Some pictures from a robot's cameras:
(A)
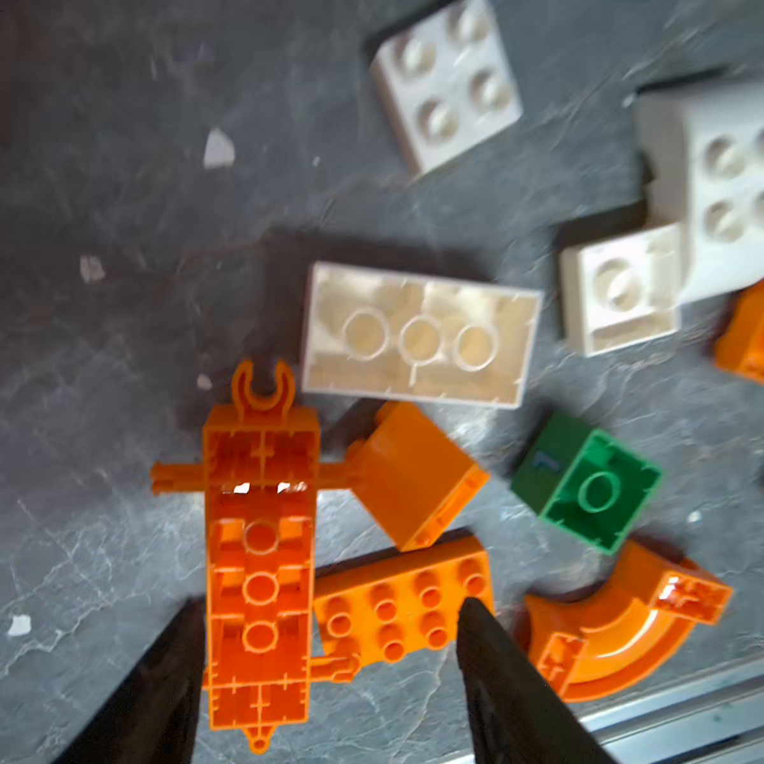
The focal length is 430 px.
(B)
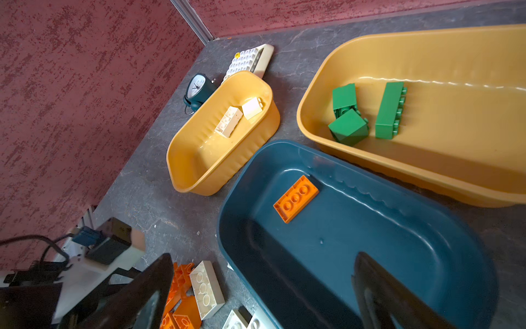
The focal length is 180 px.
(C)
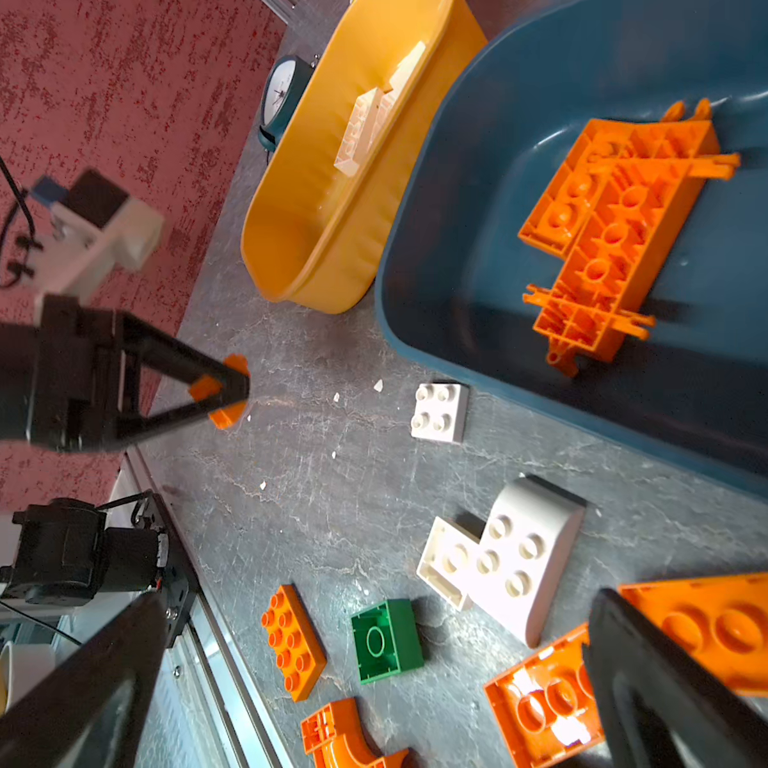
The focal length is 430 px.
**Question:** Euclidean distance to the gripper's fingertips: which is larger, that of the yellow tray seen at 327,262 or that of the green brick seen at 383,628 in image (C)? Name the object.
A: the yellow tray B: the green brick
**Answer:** A

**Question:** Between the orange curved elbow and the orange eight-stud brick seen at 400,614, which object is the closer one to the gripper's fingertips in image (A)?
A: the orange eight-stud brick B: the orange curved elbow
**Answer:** A

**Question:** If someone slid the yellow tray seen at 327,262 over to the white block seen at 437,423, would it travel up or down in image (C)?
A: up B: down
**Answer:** B

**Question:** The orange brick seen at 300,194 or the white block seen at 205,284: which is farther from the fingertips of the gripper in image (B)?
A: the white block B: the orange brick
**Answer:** A

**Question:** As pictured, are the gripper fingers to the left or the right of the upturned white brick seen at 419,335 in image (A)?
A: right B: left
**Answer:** B

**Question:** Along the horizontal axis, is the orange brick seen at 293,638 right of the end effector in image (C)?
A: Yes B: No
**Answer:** B

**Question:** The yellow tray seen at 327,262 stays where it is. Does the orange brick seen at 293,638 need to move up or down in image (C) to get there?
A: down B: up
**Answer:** B

